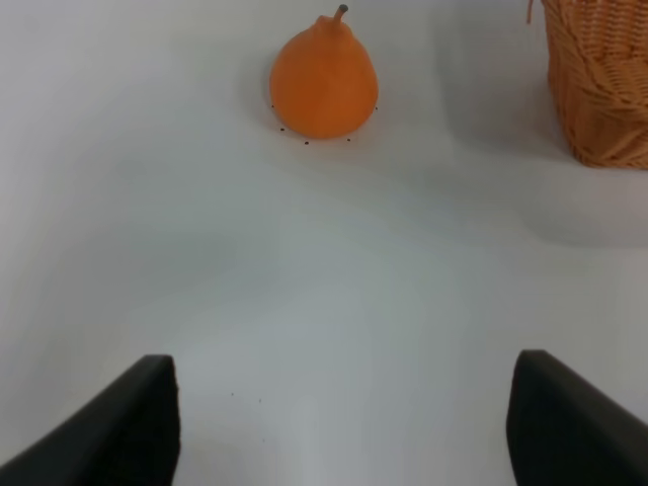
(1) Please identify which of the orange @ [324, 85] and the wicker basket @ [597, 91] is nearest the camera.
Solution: the wicker basket
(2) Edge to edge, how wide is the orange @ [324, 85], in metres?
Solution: 0.083 m
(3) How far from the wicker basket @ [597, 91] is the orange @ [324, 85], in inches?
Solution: 7.2 in
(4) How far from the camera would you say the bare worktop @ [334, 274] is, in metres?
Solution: 0.424 m
